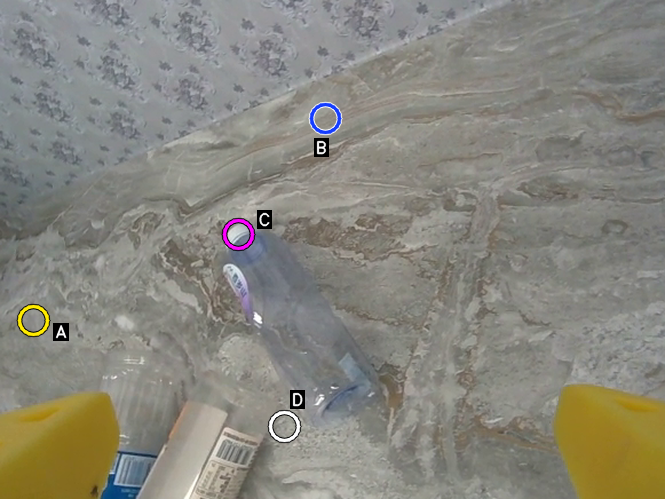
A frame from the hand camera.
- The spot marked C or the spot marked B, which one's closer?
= spot marked C
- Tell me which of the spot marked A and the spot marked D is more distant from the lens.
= spot marked A
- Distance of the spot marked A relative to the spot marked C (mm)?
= 327
